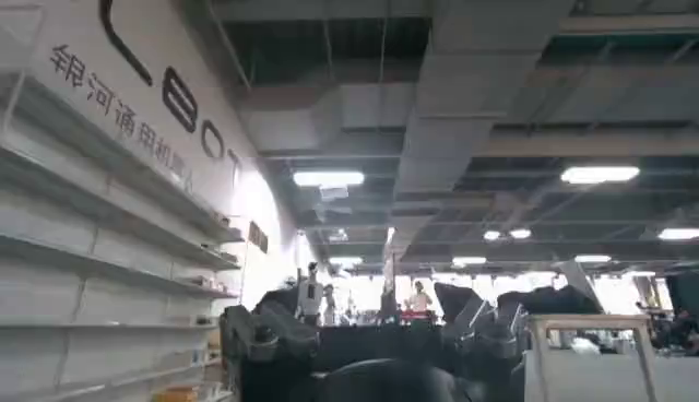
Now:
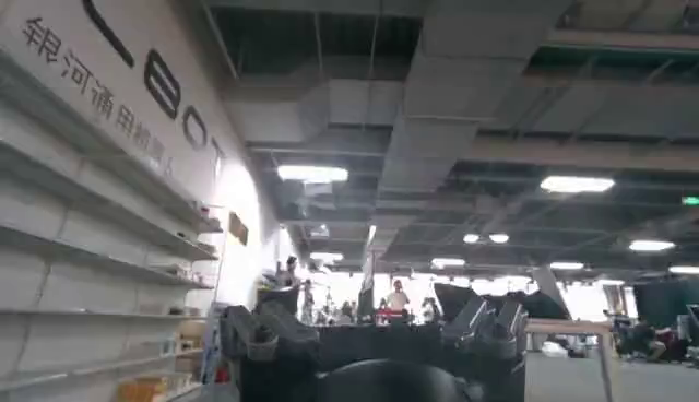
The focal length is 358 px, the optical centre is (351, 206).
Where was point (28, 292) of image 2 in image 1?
[66, 308]
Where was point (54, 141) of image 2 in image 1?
[82, 161]
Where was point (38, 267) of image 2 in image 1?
[74, 283]
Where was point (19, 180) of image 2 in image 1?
[53, 201]
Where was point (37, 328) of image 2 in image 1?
[76, 342]
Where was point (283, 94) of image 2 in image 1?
[296, 102]
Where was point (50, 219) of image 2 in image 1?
[83, 236]
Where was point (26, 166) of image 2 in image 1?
[59, 187]
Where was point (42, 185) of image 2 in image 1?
[73, 204]
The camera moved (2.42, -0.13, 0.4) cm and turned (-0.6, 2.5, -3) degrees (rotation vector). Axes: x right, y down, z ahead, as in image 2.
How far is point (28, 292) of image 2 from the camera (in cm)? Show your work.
Match in image 1: (66, 308)
Lens distortion: small
With the camera's turn undone = (66, 308) rotated by (0.6, -2.5, 3) degrees = (35, 292)
Parallax in x = 35 − 28 = 7 px, too small to triangulate
Depth ≈ 159.8 cm
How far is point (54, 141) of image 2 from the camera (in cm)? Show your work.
Match in image 1: (82, 161)
Lens distortion: small
With the camera's turn undone = (82, 161) rotated by (0.6, -2.5, 3) degrees = (59, 141)
Parallax in x = 59 − 54 = 5 px, too small to triangulate
Depth ≈ 173.5 cm
